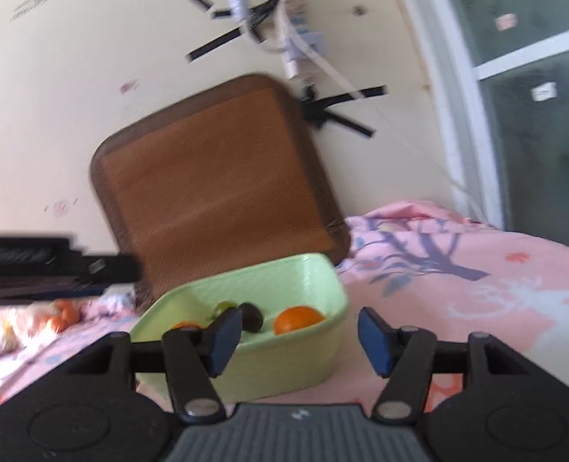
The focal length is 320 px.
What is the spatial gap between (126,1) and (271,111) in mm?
380

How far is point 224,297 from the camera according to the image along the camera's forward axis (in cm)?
32.9

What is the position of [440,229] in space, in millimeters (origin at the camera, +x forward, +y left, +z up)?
(452, -233, 3)

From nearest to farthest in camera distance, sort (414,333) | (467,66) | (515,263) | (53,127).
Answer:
(414,333)
(515,263)
(467,66)
(53,127)

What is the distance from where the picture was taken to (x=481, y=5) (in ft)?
1.10

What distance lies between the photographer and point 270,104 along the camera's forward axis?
498 mm

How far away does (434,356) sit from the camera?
0.261 ft

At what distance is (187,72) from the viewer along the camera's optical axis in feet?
1.62

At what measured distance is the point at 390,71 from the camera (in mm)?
528

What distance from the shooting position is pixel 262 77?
0.49m

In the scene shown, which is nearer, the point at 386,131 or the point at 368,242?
the point at 368,242

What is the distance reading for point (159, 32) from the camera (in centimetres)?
47.7

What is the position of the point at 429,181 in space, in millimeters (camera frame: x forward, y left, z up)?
(563, -269, 94)

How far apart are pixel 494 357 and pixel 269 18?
0.58 meters

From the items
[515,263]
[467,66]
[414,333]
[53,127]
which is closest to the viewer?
[414,333]

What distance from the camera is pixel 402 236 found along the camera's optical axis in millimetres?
453

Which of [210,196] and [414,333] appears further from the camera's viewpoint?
[210,196]

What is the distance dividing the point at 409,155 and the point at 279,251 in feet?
0.96

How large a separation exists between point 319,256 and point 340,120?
318mm

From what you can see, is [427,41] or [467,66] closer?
[467,66]

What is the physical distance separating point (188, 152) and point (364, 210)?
313mm

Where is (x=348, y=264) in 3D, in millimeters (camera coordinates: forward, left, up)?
(444, -88, -46)

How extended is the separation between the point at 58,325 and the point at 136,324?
1.160 ft
